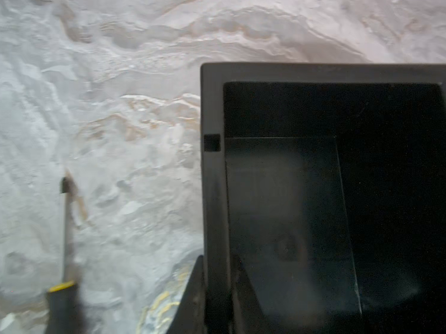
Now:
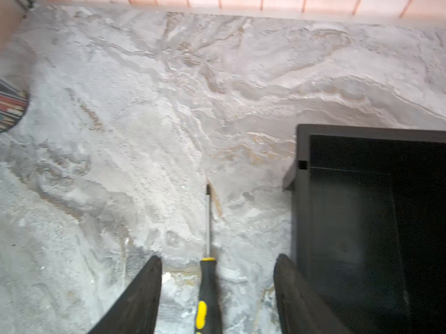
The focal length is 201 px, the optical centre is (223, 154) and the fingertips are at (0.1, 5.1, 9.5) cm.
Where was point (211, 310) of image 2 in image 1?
out of view
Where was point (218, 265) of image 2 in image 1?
[82, 289]
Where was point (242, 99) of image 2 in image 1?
[115, 48]
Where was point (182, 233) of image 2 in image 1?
[30, 253]
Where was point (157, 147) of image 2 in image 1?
out of view
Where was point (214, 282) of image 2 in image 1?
[75, 314]
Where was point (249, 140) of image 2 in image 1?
[125, 108]
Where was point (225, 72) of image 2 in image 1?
[91, 10]
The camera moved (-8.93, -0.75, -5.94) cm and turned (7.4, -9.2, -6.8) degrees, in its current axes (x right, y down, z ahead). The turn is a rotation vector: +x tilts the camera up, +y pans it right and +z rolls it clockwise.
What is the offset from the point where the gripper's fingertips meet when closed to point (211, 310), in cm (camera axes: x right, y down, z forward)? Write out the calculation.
Same point in image 1: out of view, so can't triangulate
Depth by eye ~ 19.2 cm
Right of the camera ~ -1.1 cm
Down from the camera ~ 14.0 cm
From the fingertips = (right, down, depth) - fingertips = (-1.1, 14.0, 19.2) - (0.1, 5.1, 9.5) = (-1.2, 8.9, 9.7) cm
Would closing now pinch that exact spot? no
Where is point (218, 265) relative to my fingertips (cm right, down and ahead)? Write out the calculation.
Same point in image 1: (82, 289)
Lens distortion: small
With the camera's turn undone = (82, 289) rotated by (-7.4, 9.2, 6.8) degrees = (100, 297)
Shift in x = 100 - 218 = -118 px
Pixels from centre = 100 - 223 = -123 px
Depth = (focal length * move right - pixels from centre * move ahead) / shift = (201 * (-8.93) - (-123) * (-5.94)) / (-118) = (-1794.93 - 730.62) / (-118) = -2525.55 / (-118) = 21.4 cm
Right of the camera ~ -0.5 cm
Down from the camera ~ 11.1 cm
From the fingertips = (right, down, depth) - fingertips = (-0.5, 11.1, 21.4) - (0.1, 5.1, 9.5) = (-0.6, 6.0, 11.9) cm
Would closing now pinch that exact spot? no
